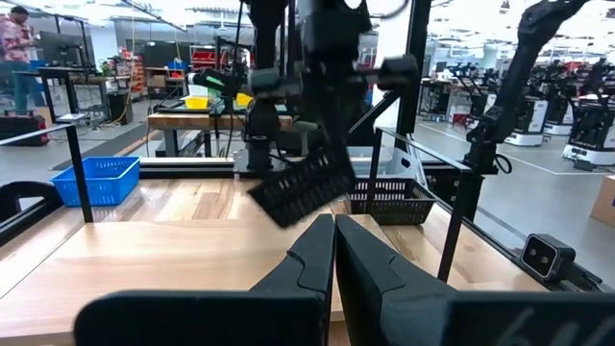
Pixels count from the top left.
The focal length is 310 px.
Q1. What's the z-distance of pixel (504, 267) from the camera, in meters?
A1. Its depth is about 0.440 meters.

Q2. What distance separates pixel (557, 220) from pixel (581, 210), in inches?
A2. Close to 16.6 inches.

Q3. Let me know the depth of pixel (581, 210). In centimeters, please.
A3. Roughly 269.7 centimeters.

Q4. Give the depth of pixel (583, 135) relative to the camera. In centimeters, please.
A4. Close to 372.0 centimeters.

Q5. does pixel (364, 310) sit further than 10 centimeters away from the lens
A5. No.

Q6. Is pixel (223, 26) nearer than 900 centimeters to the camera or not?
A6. Yes.

